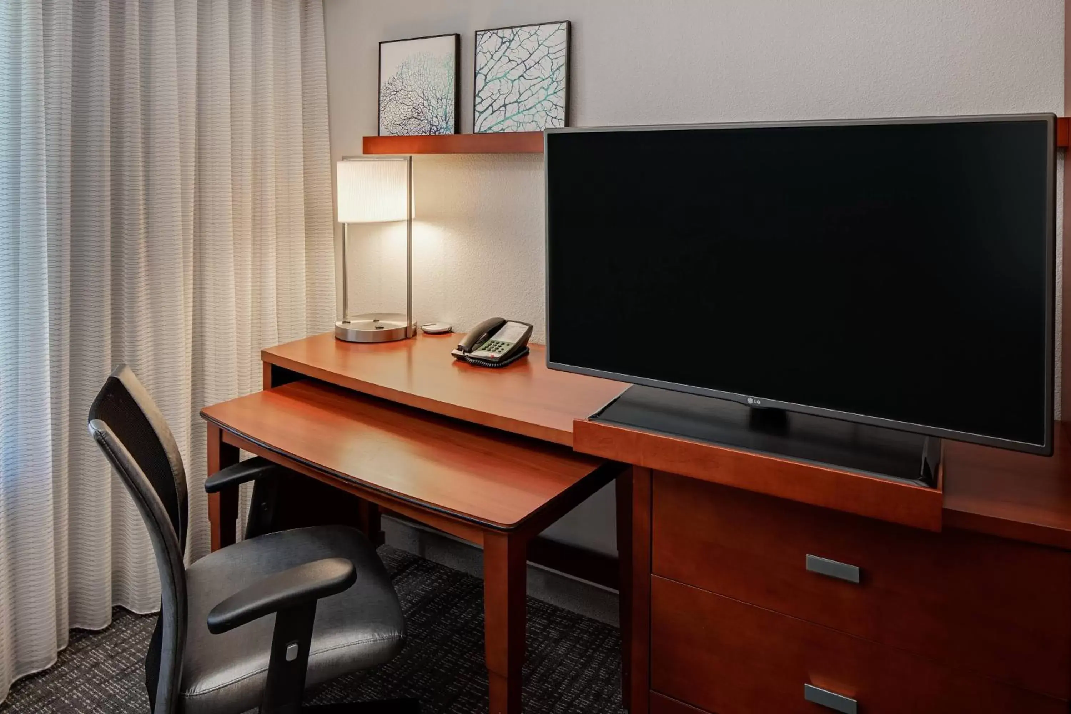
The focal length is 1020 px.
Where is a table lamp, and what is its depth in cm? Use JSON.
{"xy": [374, 206], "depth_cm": 290.8}
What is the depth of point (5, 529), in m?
2.552
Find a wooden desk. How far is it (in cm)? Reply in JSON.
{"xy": [450, 381], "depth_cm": 250.9}
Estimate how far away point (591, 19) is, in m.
2.661
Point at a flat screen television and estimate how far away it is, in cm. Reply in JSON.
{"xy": [815, 269], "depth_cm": 189.4}
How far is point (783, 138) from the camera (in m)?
1.889
